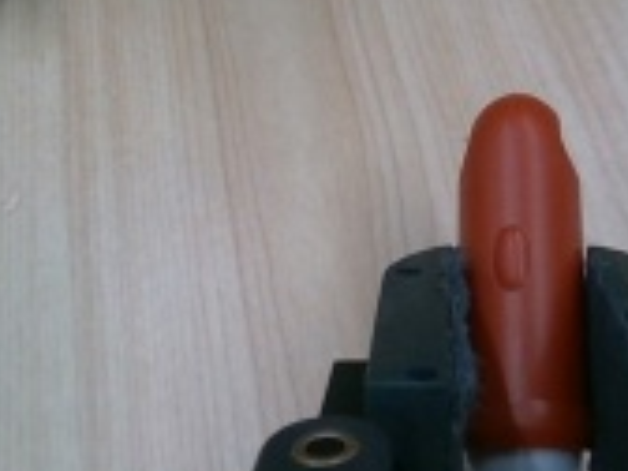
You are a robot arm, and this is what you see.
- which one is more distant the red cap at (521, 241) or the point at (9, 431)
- Between the red cap at (521, 241) and the point at (9, 431), the one lying at greater depth is the point at (9, 431).
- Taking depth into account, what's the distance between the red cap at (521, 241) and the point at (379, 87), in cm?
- The direct distance between the red cap at (521, 241) and the point at (379, 87) works out to 6.9cm.
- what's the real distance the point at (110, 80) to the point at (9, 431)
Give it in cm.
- A straight line from the point at (110, 80) to the point at (9, 431) would be 6.9cm long.
